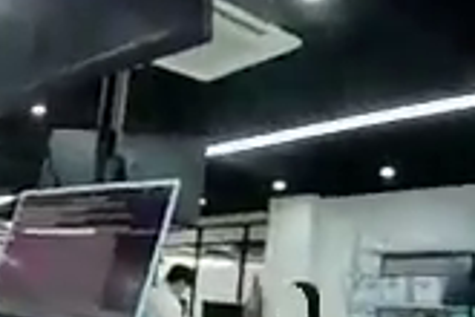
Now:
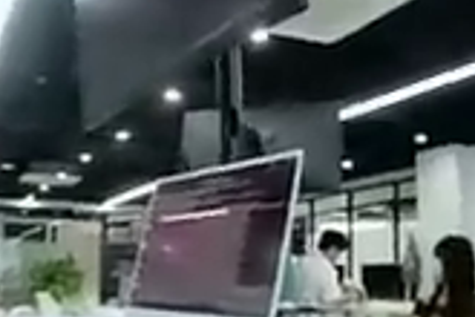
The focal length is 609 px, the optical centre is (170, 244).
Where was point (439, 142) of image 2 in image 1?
[295, 191]
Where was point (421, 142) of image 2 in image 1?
[279, 189]
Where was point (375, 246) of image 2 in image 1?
[219, 284]
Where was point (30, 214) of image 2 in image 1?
out of view
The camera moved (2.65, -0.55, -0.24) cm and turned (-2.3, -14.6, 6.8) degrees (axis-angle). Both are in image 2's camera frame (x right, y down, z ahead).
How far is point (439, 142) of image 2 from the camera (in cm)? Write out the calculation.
Match in image 1: (295, 191)
Lens distortion: too large to triangulate
Estimated depth ≈ 533.4 cm
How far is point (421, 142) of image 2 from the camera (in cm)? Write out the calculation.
Match in image 1: (279, 189)
Lens distortion: too large to triangulate
Estimated depth ≈ 537.9 cm
